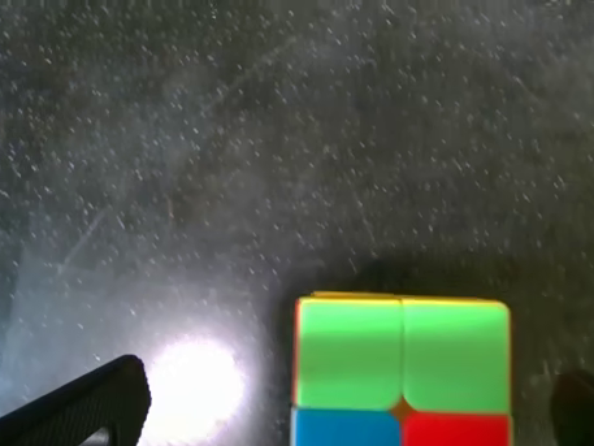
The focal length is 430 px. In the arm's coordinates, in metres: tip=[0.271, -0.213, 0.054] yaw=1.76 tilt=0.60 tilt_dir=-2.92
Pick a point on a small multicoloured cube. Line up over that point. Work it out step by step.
Small multicoloured cube: pixel (400, 379)
Spot straight below the gripper: (351, 368)
Error right in the image ~ 0.011 m
Error up in the image ~ -0.001 m
Image right, in the arm's axes = (cos(yaw), sin(yaw)) = (cos(1.76), sin(1.76)) = (-0.188, 0.982)
Image up, in the arm's axes = (-sin(yaw), cos(yaw)) = (-0.982, -0.188)
Move = error right * image right + error up * image up = 0.011 * (-0.188, 0.982) + (-0.001) * (-0.982, -0.188) = (-0.001, 0.011) m
New position = tip + move = (0.271, -0.213) + (-0.001, 0.011) = (0.270, -0.202) m
Distance to move = sqrt((-0.001)**2 + 0.011**2) = 0.011 m
Lined up already (within 0.02 m)? 0.011 < 0.02, so yes
